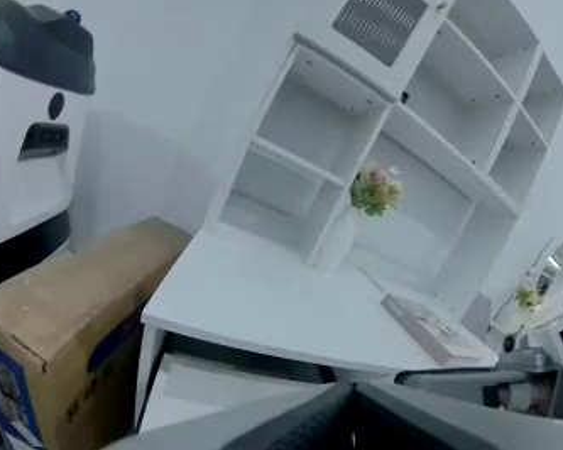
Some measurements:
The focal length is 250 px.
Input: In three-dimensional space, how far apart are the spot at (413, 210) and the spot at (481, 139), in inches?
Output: It's about 15.5 in.
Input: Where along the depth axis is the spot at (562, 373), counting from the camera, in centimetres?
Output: Depth: 9.4 cm.
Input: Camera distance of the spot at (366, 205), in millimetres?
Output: It's 677 mm away.
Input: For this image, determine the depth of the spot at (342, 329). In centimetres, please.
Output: I'd estimate 45.5 cm.
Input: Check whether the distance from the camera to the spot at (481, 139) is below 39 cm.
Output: No
